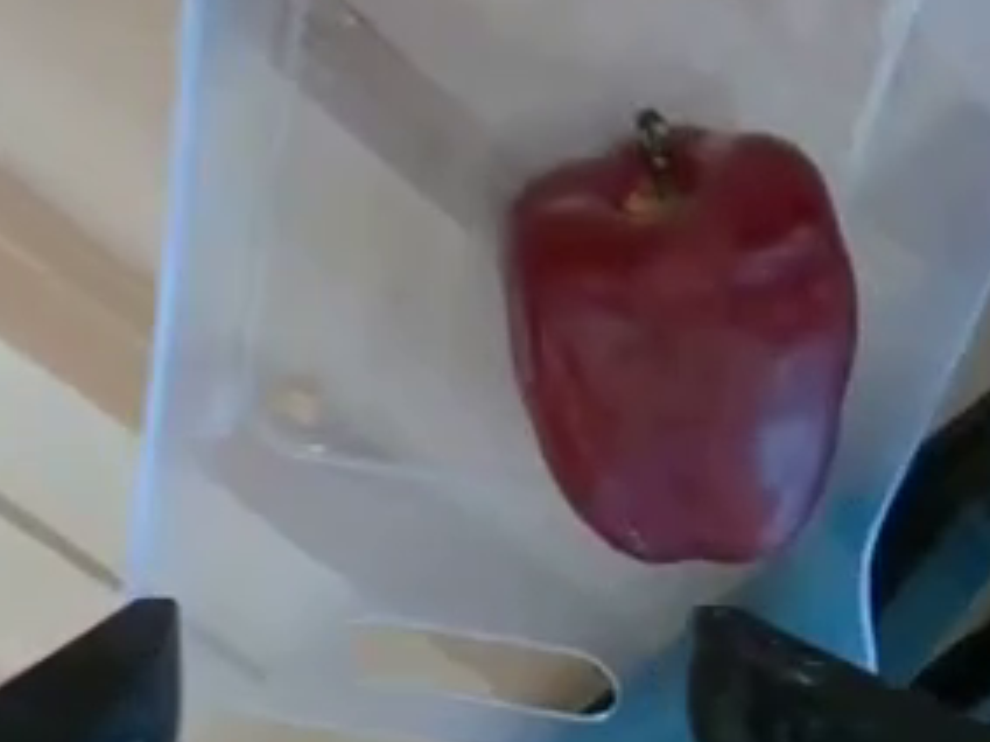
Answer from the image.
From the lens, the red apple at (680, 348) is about 20.4 centimeters away.
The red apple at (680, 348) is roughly 6.4 centimeters across.
